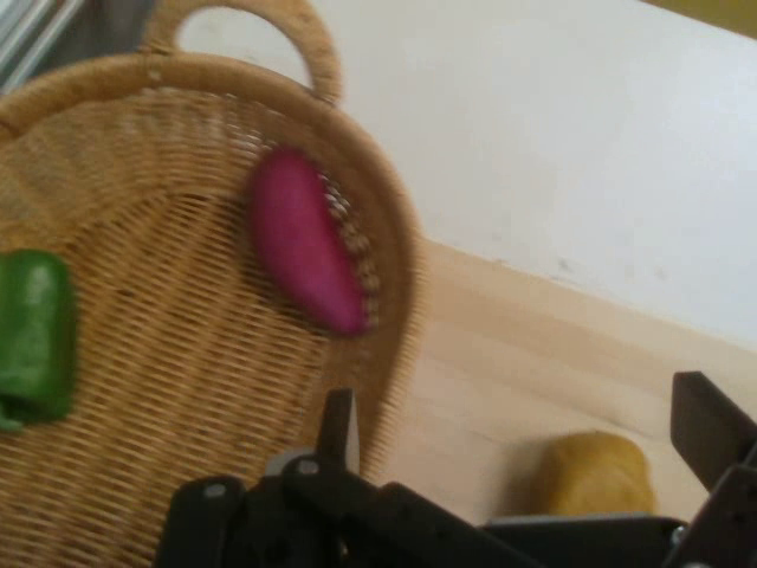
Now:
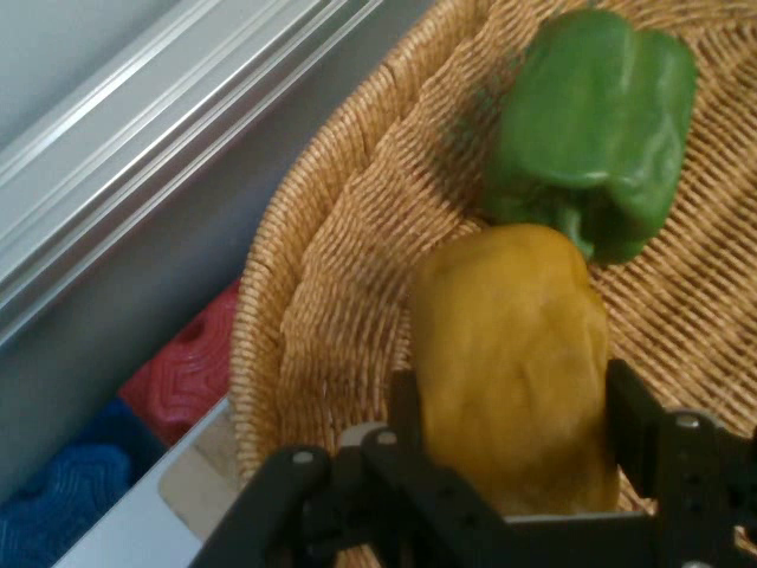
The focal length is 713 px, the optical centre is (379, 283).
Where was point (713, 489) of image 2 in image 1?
on the gripper
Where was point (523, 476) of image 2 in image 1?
out of view
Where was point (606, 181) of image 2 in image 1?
out of view
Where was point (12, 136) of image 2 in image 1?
out of view
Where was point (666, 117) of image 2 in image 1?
[32, 318]
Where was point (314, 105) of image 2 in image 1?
out of view
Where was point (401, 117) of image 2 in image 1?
out of view
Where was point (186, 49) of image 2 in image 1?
out of view
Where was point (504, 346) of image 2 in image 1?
out of view
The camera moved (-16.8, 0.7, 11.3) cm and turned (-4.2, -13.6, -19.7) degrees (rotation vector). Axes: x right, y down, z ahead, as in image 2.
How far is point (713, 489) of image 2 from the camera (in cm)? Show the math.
Same point in image 1: it moves with the camera, so can't triangulate
Depth by eye: about 11.3 cm
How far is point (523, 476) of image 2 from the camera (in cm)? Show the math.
Same point in image 1: out of view, so can't triangulate
Depth by eye: about 16.2 cm
